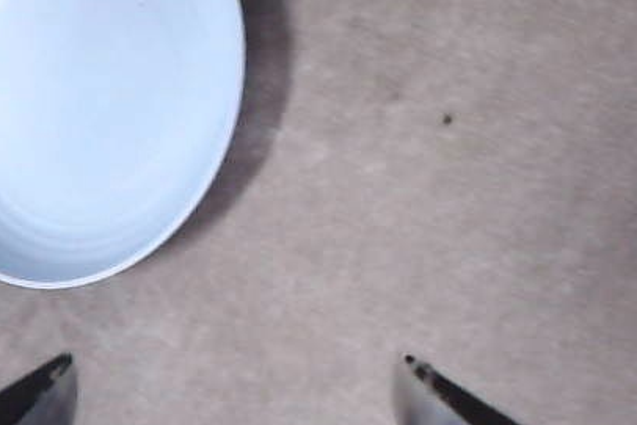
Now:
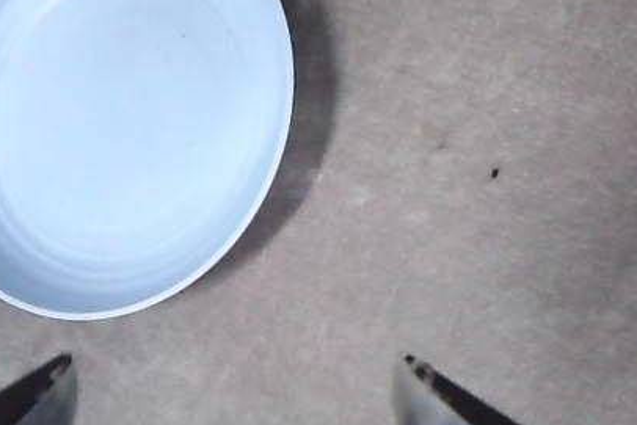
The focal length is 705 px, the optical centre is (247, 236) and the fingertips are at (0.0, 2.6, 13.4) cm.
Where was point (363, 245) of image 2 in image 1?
[324, 199]
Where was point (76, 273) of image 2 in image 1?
[53, 244]
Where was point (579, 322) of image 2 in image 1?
[536, 262]
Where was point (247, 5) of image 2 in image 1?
out of view
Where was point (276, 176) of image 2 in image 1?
[237, 138]
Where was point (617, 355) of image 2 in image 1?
[574, 292]
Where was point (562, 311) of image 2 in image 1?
[519, 252]
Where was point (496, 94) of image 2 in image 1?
[445, 41]
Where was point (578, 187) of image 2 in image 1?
[529, 127]
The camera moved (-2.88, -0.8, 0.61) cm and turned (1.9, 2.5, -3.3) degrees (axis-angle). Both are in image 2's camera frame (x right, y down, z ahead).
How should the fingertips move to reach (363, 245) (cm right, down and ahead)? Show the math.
Same point in image 1: (324, 199)
Lens distortion: small
Corrected for the turn = (324, 199) rotated by (-1.9, -2.5, 3.3) degrees = (294, 226)
Parallax in x = 294 - 363 = -69 px
Pixels from centre = 294 - 247 = 47 px
Depth = (focal length × move right - pixels from centre × move ahead) / parallax = (705 × (-2.88) - 47 × 0.61) / (-69) = (-2030.4 - 28.67) / (-69) = -2059.07 / (-69) = 29.8 cm
Right of the camera = (x - centre x) × depth / focal length = (363 - 247) × 29.8 / 705 = 4.9 cm
Down from the camera = (y - centre y) × depth / focal length = (245 - 236) × 29.8 / 705 = 0.4 cm
Offset = (right, down, depth) - fingertips = (4.9, 0.4, 29.8) - (0.0, 2.6, 13.4) = (4.9, -2.2, 16.4) cm
Is that point where the fingertips would close? no
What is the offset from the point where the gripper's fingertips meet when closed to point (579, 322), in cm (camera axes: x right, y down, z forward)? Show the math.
Same point in image 1: (536, 262)
Lens distortion: small
Corrected for the turn = (536, 262) rotated by (-1.9, -2.5, 3.3) degrees = (499, 300)
Parallax in x = 499 - 579 = -80 px
Pixels from centre = 499 - 247 = 252 px
Depth = (focal length × move right - pixels from centre × move ahead) / parallax = (705 × (-2.88) - 252 × 0.61) / (-80) = (-2030.4 - 153.72) / (-80) = -2184.12 / (-80) = 27.3 cm
Right of the camera = (x - centre x) × depth / focal length = (579 - 247) × 27.3 / 705 = 12.9 cm
Down from the camera = (y - centre y) × depth / focal length = (322 - 236) × 27.3 / 705 = 3.3 cm
Offset = (right, down, depth) - fingertips = (12.9, 3.3, 27.3) - (0.0, 2.6, 13.4) = (12.9, 0.7, 13.9) cm
Is that point where the fingertips would close? no
